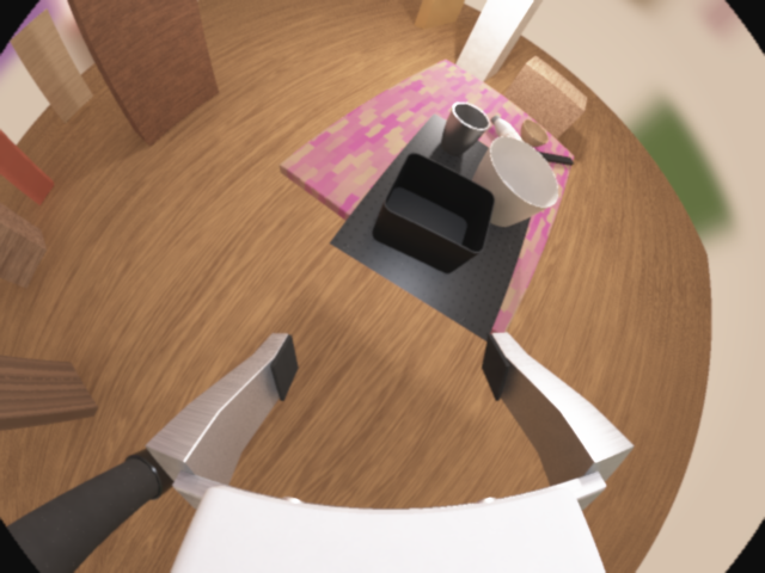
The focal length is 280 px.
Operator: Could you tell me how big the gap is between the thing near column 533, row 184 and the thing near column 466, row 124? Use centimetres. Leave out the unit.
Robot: 3.5
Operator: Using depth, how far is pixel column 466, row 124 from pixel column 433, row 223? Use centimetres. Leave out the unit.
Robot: 21.1
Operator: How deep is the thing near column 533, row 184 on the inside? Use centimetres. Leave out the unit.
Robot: 11.2
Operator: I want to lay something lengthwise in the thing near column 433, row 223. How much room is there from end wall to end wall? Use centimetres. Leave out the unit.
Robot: 15.8
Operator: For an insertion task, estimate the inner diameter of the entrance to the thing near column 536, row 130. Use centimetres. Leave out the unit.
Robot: 8.6
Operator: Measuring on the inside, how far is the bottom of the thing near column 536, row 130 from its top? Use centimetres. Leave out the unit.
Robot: 4.2
